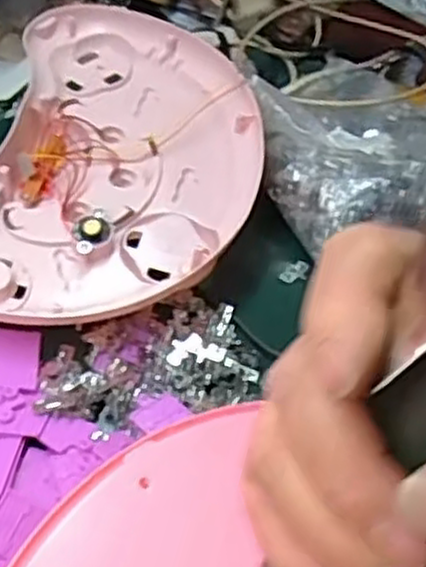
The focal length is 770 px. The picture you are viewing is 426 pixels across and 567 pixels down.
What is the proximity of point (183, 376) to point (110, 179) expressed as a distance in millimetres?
185

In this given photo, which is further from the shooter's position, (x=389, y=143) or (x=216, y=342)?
(x=389, y=143)

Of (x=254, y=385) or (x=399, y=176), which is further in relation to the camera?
(x=399, y=176)

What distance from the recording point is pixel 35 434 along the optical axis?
457mm

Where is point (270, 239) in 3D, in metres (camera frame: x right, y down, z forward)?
(0.047, -0.036, 0.679)

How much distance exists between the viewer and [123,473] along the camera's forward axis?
1.256 ft

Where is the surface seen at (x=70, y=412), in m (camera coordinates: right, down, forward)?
(-0.091, 0.082, 0.479)

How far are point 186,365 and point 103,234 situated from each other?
0.391ft

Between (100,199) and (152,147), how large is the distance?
71 mm

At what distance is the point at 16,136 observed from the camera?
2.058 ft

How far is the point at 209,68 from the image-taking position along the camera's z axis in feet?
2.234

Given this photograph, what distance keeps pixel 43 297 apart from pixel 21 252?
44 millimetres

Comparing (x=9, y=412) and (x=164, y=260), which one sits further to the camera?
(x=164, y=260)

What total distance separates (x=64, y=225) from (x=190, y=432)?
0.237 m

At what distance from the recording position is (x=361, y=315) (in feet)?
0.546

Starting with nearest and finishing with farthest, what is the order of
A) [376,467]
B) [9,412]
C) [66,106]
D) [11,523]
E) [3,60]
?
[376,467] < [11,523] < [9,412] < [66,106] < [3,60]

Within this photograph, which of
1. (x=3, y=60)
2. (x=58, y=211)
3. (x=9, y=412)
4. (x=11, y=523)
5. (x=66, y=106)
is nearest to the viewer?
(x=11, y=523)

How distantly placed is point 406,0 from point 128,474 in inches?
24.65

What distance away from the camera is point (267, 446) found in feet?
0.630

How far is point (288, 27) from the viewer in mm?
894

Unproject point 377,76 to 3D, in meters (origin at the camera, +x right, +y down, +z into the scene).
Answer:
(0.147, -0.186, 0.749)

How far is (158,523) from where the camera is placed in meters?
0.368

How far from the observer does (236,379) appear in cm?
52.8
